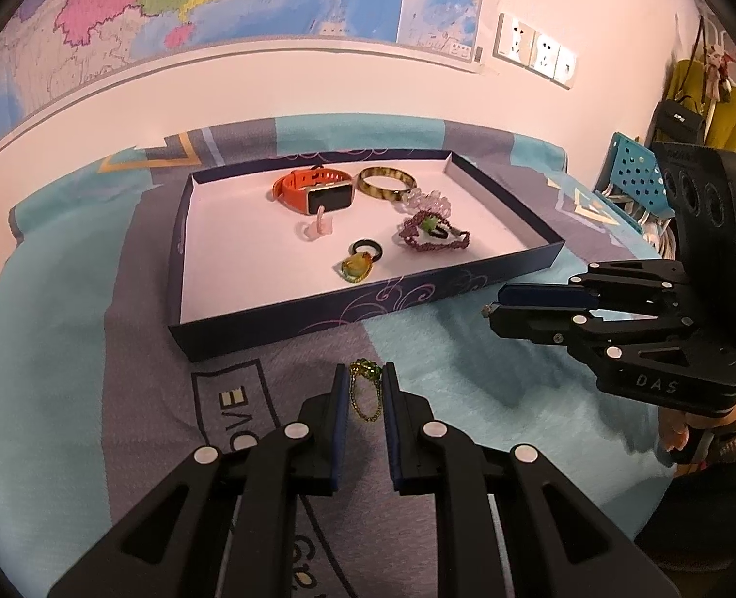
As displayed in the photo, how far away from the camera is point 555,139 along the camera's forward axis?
513 mm

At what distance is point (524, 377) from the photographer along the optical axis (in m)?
0.162

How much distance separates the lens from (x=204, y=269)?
18.6cm

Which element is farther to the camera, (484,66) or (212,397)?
(484,66)

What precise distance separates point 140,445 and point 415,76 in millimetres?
495

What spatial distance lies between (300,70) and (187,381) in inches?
14.28

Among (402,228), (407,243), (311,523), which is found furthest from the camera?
(402,228)

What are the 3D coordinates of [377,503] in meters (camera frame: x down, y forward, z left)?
(0.090, 0.109, -0.004)

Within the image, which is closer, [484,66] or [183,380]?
[183,380]

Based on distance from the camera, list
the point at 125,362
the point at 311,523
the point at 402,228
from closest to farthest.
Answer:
the point at 311,523, the point at 125,362, the point at 402,228

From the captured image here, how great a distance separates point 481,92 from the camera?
1.263 ft

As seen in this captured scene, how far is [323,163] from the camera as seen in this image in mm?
279

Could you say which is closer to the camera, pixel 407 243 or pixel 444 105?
pixel 407 243

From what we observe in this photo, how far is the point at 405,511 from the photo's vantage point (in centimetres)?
10.7

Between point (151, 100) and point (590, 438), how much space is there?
525 mm

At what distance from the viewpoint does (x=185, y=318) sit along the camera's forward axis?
0.157 m

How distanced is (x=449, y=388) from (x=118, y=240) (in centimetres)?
29.6

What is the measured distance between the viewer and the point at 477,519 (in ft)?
0.154

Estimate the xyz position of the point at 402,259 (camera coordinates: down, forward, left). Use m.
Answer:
(-0.029, 0.216, -0.026)

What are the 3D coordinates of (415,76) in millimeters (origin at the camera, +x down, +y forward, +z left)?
(-321, 338, -71)

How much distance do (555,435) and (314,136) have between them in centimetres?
39.5

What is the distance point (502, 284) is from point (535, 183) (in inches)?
11.20

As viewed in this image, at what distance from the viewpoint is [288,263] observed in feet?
0.654
